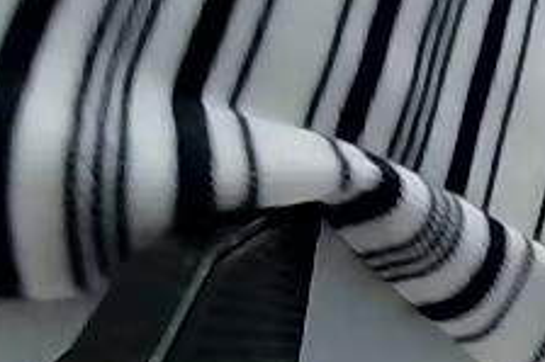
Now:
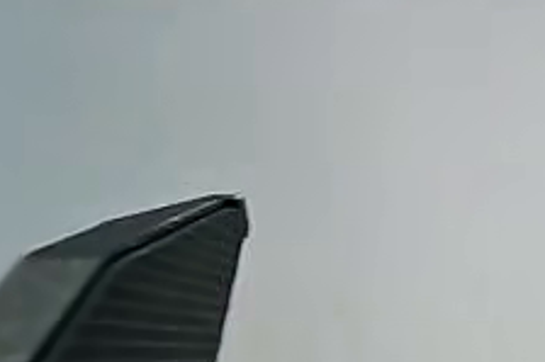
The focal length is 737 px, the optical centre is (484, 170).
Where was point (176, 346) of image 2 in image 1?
on the gripper
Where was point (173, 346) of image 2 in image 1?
on the gripper
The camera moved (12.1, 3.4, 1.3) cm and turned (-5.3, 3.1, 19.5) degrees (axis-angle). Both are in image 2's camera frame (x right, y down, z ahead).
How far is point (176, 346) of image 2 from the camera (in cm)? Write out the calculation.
Match in image 1: it moves with the camera, so can't triangulate
Depth by eye ~ 8.5 cm
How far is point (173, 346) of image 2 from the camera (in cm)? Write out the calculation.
Match in image 1: it moves with the camera, so can't triangulate
Depth by eye ~ 8.4 cm
